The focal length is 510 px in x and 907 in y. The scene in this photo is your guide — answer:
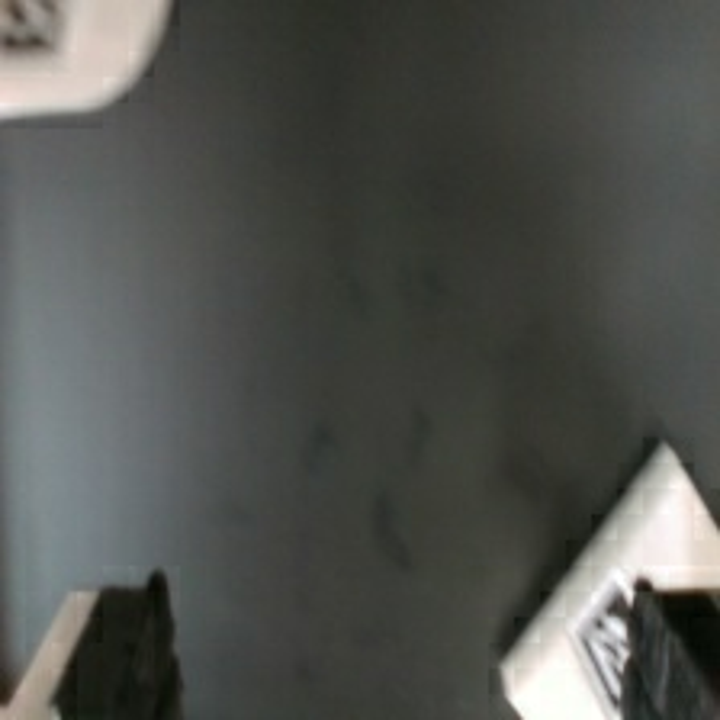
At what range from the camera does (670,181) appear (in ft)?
0.572

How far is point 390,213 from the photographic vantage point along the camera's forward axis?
18.0cm

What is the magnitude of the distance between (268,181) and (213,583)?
10.3cm

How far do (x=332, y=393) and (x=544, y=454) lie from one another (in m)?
0.084

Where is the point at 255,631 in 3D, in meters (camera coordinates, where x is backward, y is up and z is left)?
(-0.223, -0.069, 0.048)

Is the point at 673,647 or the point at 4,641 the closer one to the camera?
the point at 673,647

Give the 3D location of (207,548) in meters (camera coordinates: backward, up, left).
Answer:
(-0.214, -0.046, 0.066)

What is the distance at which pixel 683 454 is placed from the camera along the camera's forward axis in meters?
0.197

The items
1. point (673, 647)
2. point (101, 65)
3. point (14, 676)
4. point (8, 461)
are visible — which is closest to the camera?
point (673, 647)

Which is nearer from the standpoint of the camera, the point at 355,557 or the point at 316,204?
the point at 316,204

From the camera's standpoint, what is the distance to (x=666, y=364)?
0.189 meters

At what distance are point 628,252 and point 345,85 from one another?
10.5 centimetres

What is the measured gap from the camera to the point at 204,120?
6.86 inches

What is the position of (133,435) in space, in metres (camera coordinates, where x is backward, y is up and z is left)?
(-0.203, -0.018, 0.092)

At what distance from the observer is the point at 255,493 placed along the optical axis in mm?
207

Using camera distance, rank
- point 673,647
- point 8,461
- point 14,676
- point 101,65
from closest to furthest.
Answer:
point 673,647 < point 101,65 < point 8,461 < point 14,676

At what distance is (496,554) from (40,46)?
196mm

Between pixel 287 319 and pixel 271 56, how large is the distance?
53mm

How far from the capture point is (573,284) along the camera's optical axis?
7.22 inches

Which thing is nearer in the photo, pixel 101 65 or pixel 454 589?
pixel 101 65

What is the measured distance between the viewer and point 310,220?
0.594 feet

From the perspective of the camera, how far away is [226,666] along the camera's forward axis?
0.228m

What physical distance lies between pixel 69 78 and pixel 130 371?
0.062 meters
